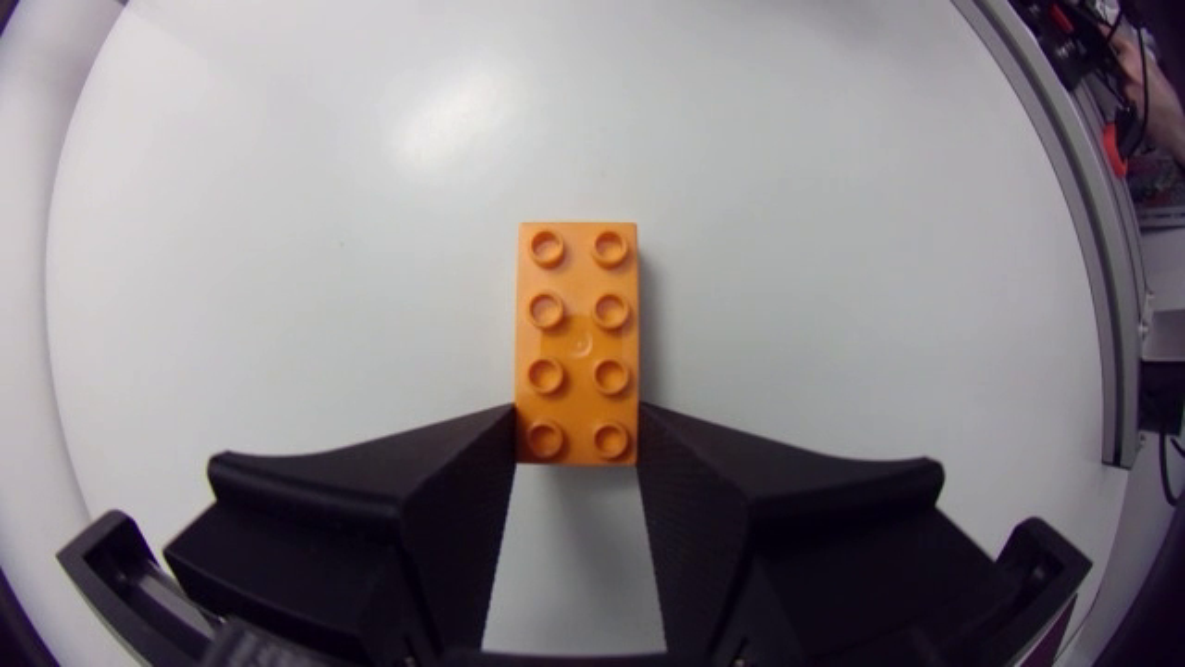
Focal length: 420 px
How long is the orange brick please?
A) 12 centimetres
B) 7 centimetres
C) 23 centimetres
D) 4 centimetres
B)
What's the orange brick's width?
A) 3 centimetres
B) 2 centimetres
A)
